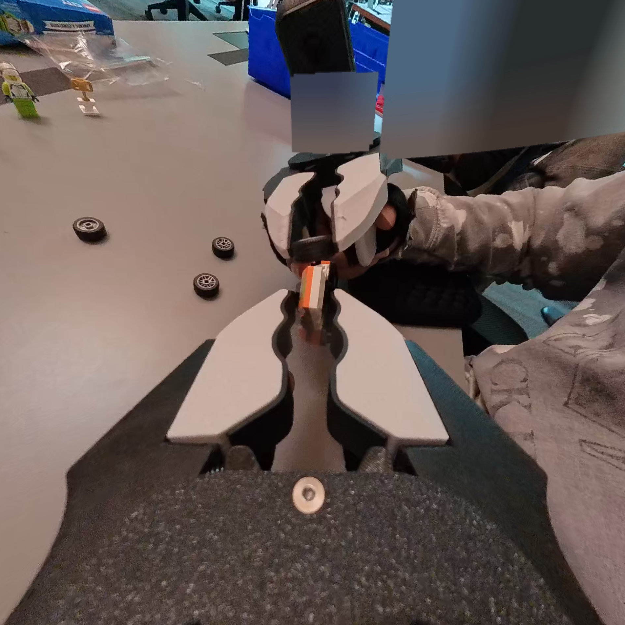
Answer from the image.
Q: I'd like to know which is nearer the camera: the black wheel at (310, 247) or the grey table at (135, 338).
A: black wheel
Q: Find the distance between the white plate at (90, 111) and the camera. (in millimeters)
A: 316
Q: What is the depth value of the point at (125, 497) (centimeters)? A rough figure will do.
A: 5
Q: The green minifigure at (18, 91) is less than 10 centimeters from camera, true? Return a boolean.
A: False
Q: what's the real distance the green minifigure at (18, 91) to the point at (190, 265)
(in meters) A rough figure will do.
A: 0.26
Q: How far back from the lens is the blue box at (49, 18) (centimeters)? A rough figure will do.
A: 35
